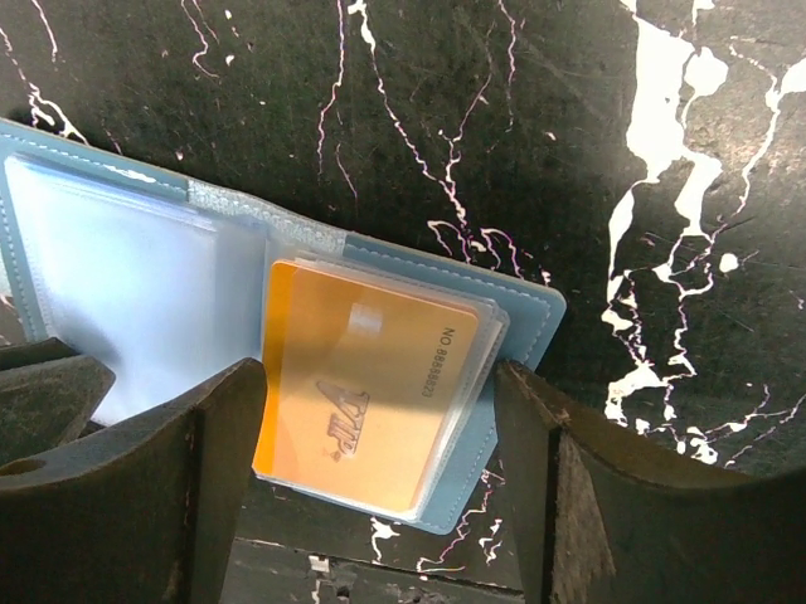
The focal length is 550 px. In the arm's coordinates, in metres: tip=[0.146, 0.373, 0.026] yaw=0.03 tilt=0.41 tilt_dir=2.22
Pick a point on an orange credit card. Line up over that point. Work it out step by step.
Orange credit card: pixel (368, 345)
Going straight down, the gripper lands at: (377, 367)
Offset right in the picture ≈ -0.002 m
Offset up in the picture ≈ 0.008 m
Picture right, in the arm's axes = (cos(yaw), sin(yaw)) = (cos(0.03), sin(0.03)) = (1.000, 0.030)
Picture up, in the arm's axes = (-sin(yaw), cos(yaw)) = (-0.030, 1.000)
Move = offset right × picture right + offset up × picture up = -0.002 × (1.000, 0.030) + 0.008 × (-0.030, 1.000) = (-0.002, 0.008) m
Goal = tip + move = (0.146, 0.373) + (-0.002, 0.008) = (0.144, 0.381) m
Length of the move = √((-0.002)² + 0.008²) = 0.008 m
Lined up before moving (within 0.02 m)? 0.008 < 0.02, so yes
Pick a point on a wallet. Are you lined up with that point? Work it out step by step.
Wallet: pixel (181, 279)
Going straight down, the gripper lands at: (377, 367)
Offset right in the picture ≈ -0.055 m
Offset up in the picture ≈ 0.022 m
Picture right, in the arm's axes = (cos(yaw), sin(yaw)) = (cos(0.03), sin(0.03)) = (1.000, 0.030)
Picture up, in the arm's axes = (-sin(yaw), cos(yaw)) = (-0.030, 1.000)
Move = offset right × picture right + offset up × picture up = -0.055 × (1.000, 0.030) + 0.022 × (-0.030, 1.000) = (-0.056, 0.020) m
Goal = tip + move = (0.146, 0.373) + (-0.056, 0.020) = (0.090, 0.393) m
Length of the move = √((-0.056)² + 0.020²) = 0.059 m
Lined up (within 0.02 m)? 0.059 ≥ 0.02, so no
